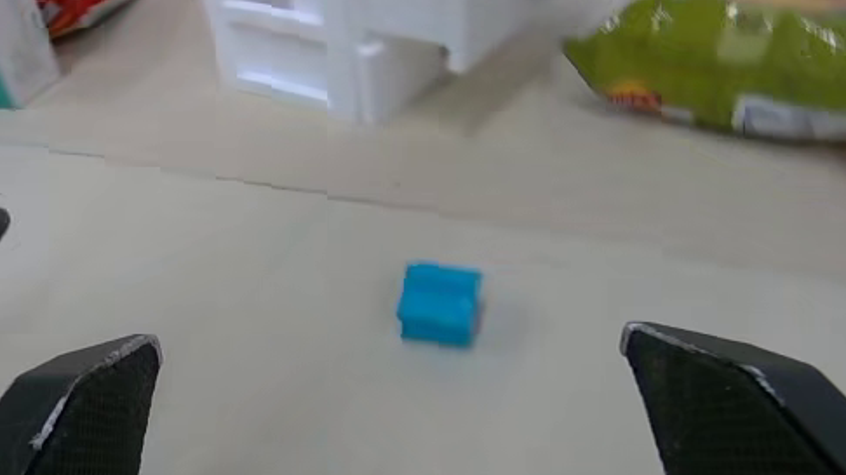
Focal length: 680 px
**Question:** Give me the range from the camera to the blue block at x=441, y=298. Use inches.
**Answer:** 10.1 inches

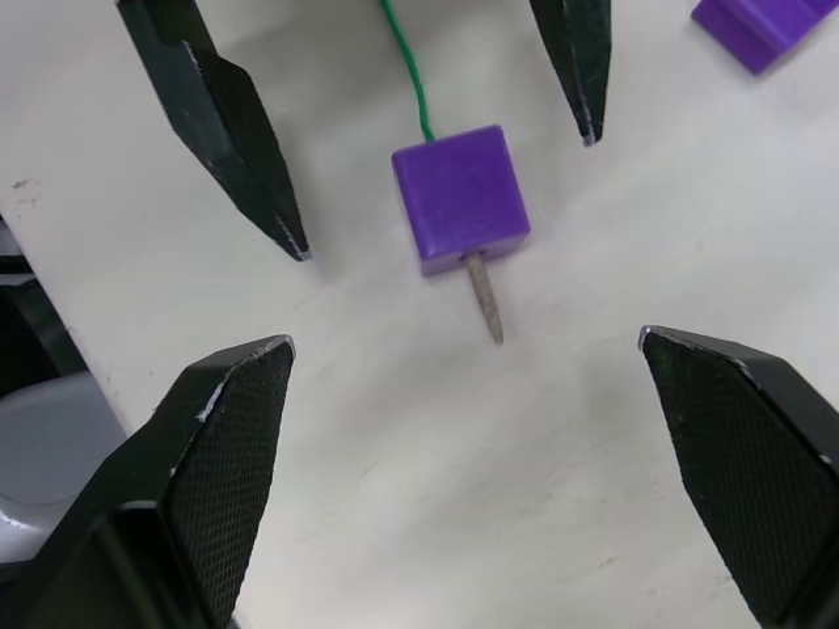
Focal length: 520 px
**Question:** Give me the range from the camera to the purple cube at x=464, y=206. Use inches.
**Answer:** 5.1 inches

